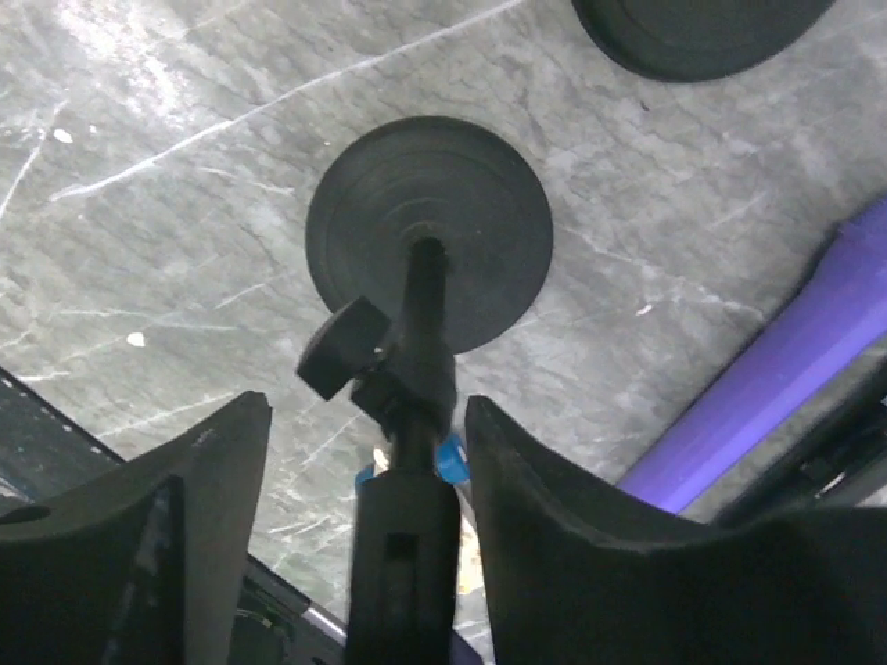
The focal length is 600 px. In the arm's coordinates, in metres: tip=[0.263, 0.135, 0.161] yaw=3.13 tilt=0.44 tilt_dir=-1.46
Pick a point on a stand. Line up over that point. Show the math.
Stand: at (430, 236)
Where the gripper would land: (367, 380)
Gap right in the picture ≈ 0.016 m
Gap up in the picture ≈ 0.001 m
Picture right, in the arm's axes = (cos(yaw), sin(yaw)) = (cos(3.13), sin(3.13)) = (-1.000, 0.012)
Picture up, in the arm's axes = (-sin(yaw), cos(yaw)) = (-0.012, -1.000)
Move = gap right * picture right + gap up * picture up = 0.016 * (-1.000, 0.012) + 0.001 * (-0.012, -1.000) = (-0.016, -0.001) m
New position = tip + move = (0.263, 0.135) + (-0.016, -0.001) = (0.247, 0.134) m
Distance to move = sqrt((-0.016)^2 + (-0.001)^2) = 0.016 m
Lined up already (within 0.02 m)? 0.016 < 0.02, so yes
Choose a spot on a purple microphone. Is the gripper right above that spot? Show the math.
Purple microphone: at (815, 348)
Where the gripper would land: (367, 380)
Gap right in the picture ≈ 0.190 m
Gap up in the picture ≈ -0.042 m (measured parallel to the ground, though from here the point appears above the landing spot)
Picture right, in the arm's axes = (cos(yaw), sin(yaw)) = (cos(3.13), sin(3.13)) = (-1.000, 0.012)
Picture up, in the arm's axes = (-sin(yaw), cos(yaw)) = (-0.012, -1.000)
Move = gap right * picture right + gap up * picture up = 0.190 * (-1.000, 0.012) + (-0.042) * (-0.012, -1.000) = (-0.189, 0.044) m
New position = tip + move = (0.263, 0.135) + (-0.189, 0.044) = (0.074, 0.179) m
Distance to move = sqrt((-0.189)^2 + 0.044^2) = 0.194 m
Lined up (within 0.02 m)? 0.194 >= 0.02, so no
